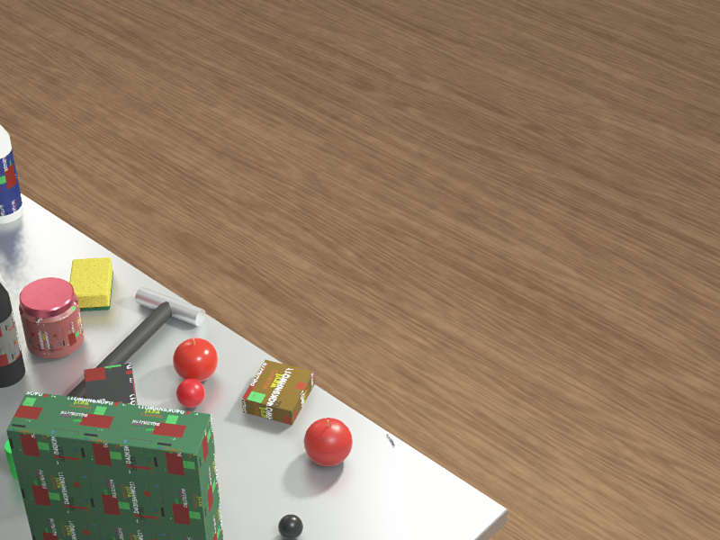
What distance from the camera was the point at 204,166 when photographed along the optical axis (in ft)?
11.44

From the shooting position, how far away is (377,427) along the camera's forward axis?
173.2 centimetres

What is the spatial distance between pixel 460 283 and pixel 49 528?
1783mm

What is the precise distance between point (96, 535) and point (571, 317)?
5.806 ft

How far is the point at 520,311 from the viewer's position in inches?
118.71

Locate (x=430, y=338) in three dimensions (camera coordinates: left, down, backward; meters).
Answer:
(-0.164, 0.160, -2.938)

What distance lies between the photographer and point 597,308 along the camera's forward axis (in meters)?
3.03

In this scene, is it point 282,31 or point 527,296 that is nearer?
point 527,296

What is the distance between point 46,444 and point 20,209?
83.7 centimetres

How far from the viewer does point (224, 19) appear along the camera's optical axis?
4.16 meters

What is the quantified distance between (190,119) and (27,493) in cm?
237.7

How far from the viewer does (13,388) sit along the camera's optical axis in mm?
1787

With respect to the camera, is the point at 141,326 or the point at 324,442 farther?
the point at 141,326

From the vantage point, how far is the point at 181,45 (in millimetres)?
4023

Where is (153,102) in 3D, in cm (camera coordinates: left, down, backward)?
(61.3, -49.8, -375.3)

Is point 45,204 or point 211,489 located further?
point 45,204

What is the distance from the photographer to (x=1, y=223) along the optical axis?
6.859 feet
